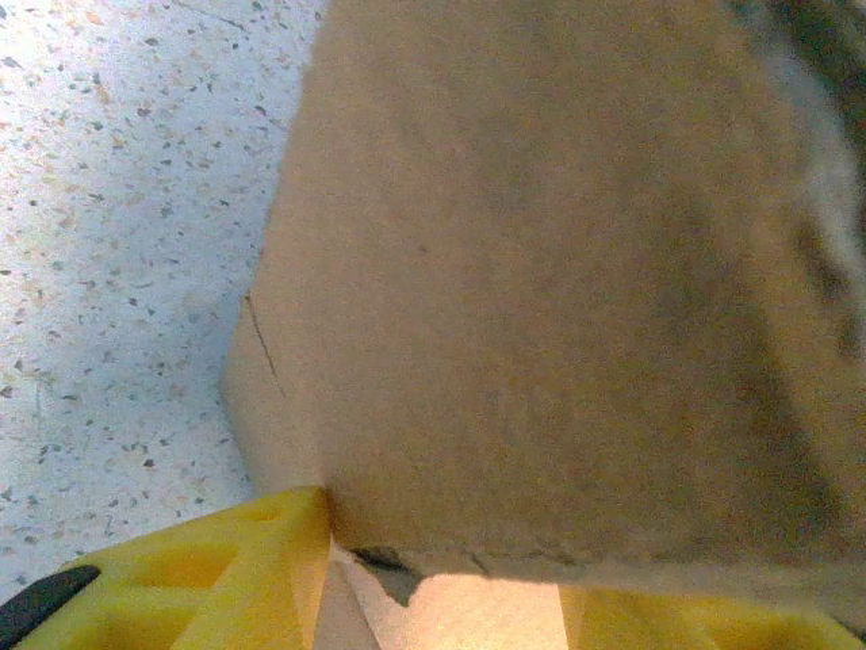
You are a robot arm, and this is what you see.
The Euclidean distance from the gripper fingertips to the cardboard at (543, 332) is 6 cm.
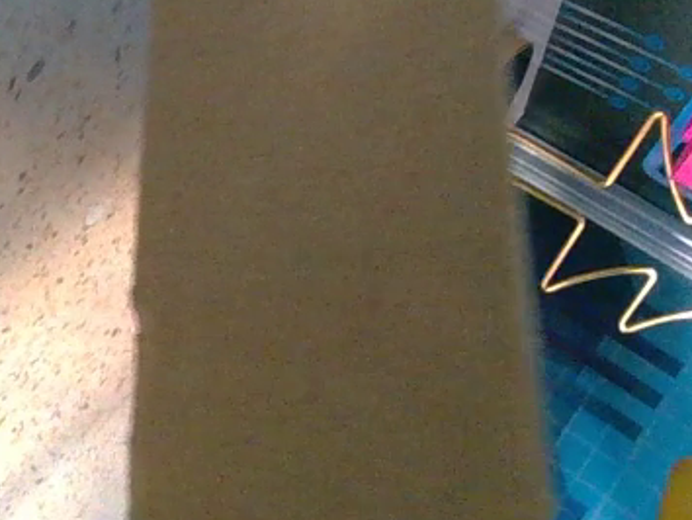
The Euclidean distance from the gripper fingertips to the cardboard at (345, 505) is 1 cm.
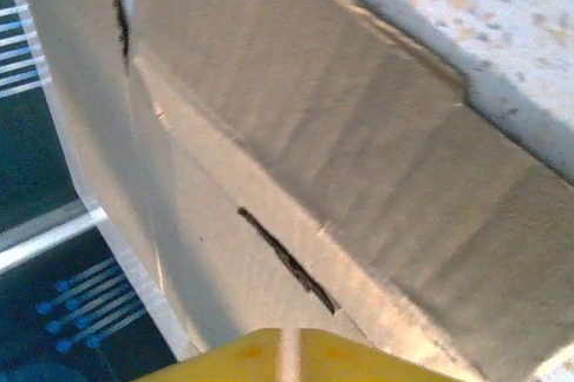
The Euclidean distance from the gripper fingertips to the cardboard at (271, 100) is 7 cm.
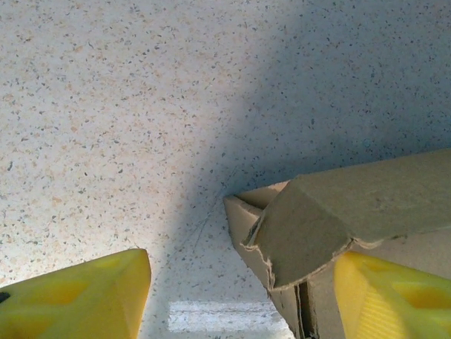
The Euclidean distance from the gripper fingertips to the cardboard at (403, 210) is 7 cm.
